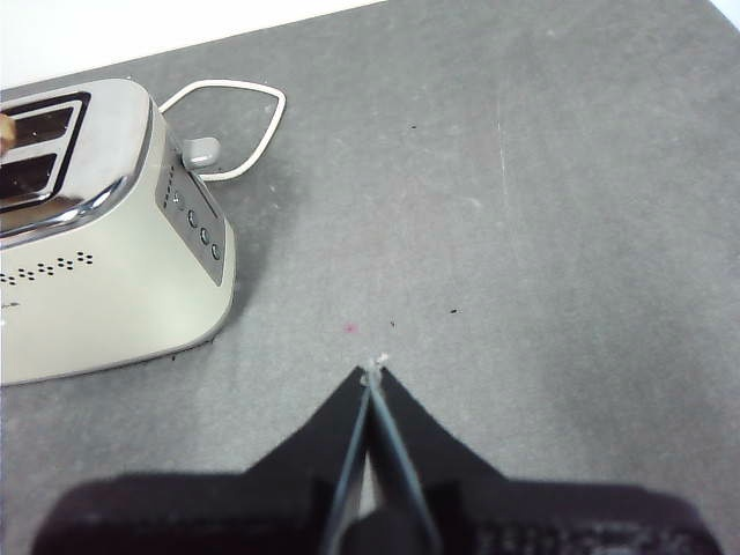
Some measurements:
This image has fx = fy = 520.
Question: How far is the toaster at pixel column 117, row 239 in front of your fingers, counting only the direction they point?
1: 741 mm
2: 393 mm
3: 111 mm
4: 208 mm
Answer: 4

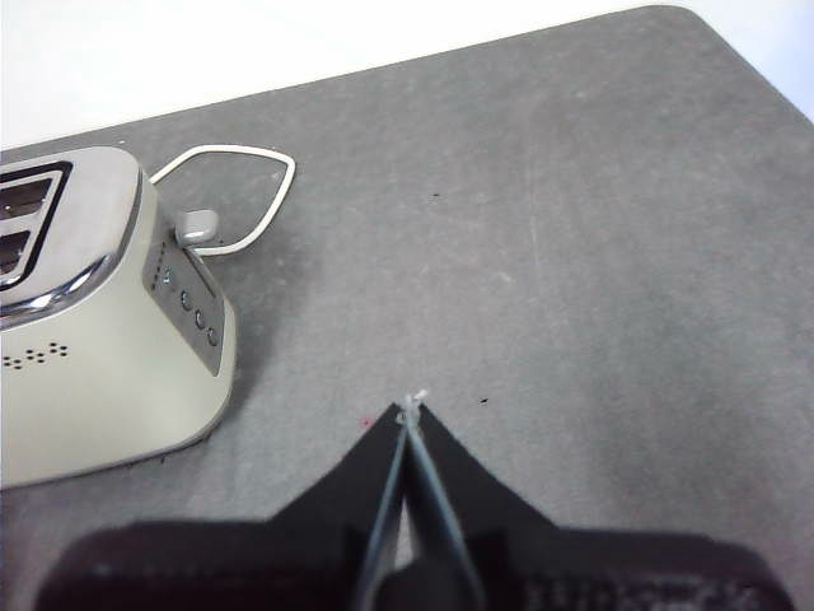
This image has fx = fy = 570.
Question: How far is the toaster at pixel column 117, row 321 in front of your fingers, counting only the direction they point?
1: 190 mm
2: 88 mm
Answer: 1

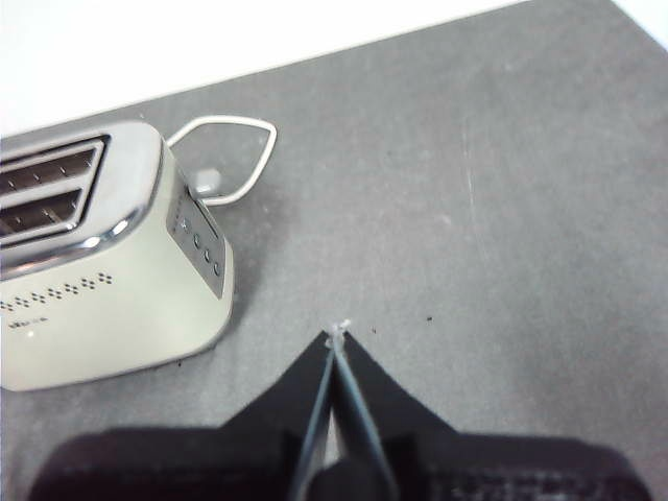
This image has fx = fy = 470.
Question: How far is the toaster at pixel column 117, row 265 in front of your fingers, counting only the direction they point?
1: 203 mm
2: 46 mm
3: 97 mm
4: 22 mm
Answer: 1

